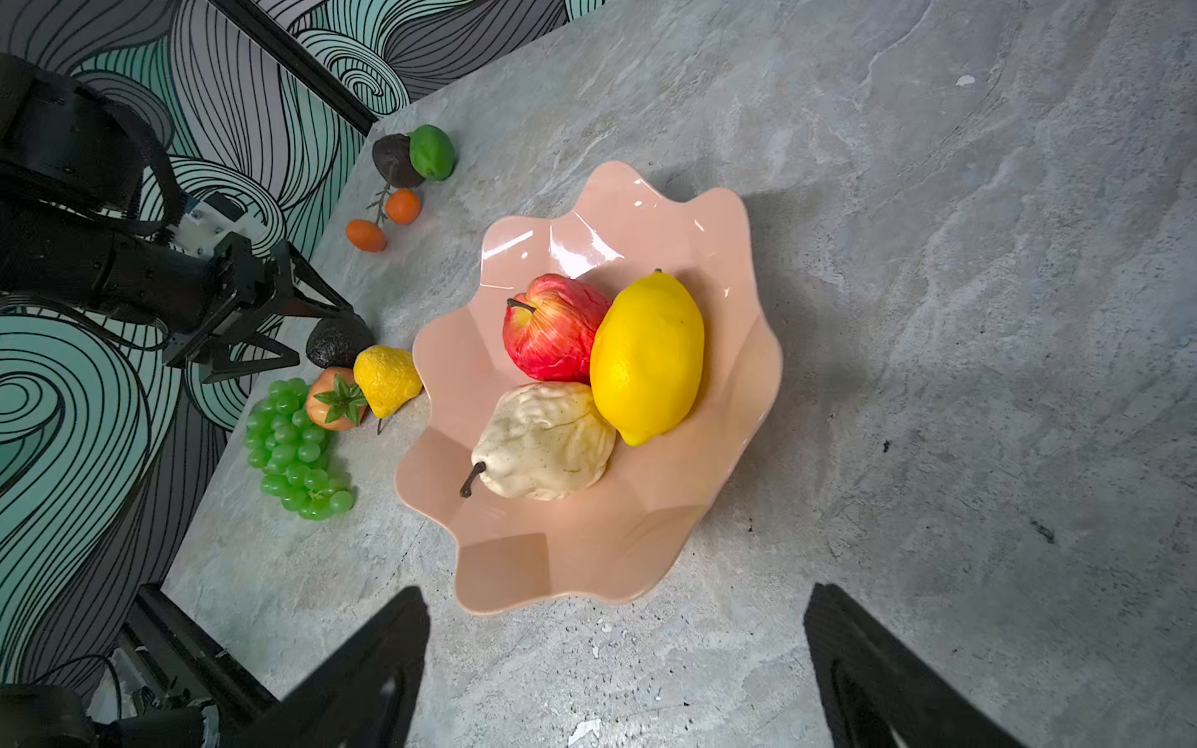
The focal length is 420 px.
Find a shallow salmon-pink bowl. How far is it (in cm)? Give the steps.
Pixel: (596, 543)
Endpoints: (455, 586), (715, 189)
Span in pixels = sqrt((715 - 455)^2 + (586 - 189)^2) = 475 px
Real span ≈ 24.0 cm
Depth = focal length * real span / span in pixels = 420 * 24.0 / 475 = 21.2 cm
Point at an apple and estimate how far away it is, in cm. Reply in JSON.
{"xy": [555, 315], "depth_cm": 23.9}
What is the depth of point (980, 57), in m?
0.248
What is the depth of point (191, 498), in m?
0.579
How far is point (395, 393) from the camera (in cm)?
37.3
